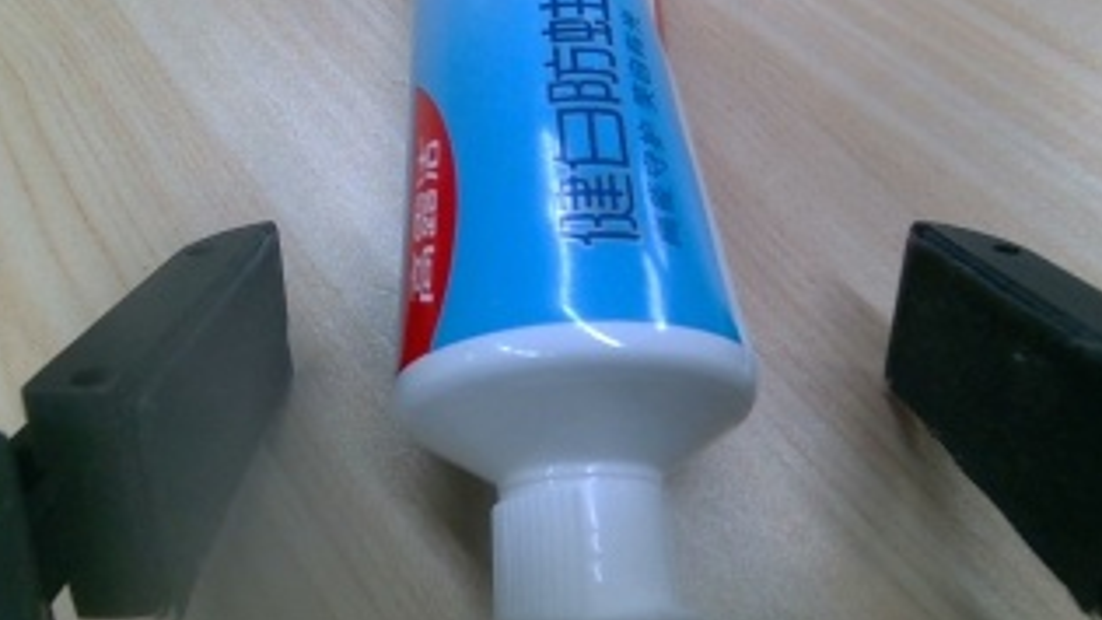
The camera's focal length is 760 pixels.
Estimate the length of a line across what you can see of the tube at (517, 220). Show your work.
Real span ≈ 3.3 cm
Opposite edges: (411, 220), (711, 220)
Span in pixels = 711 - 411 = 300 px
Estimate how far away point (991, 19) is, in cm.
13.5
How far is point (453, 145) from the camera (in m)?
0.086
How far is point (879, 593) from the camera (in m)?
0.094
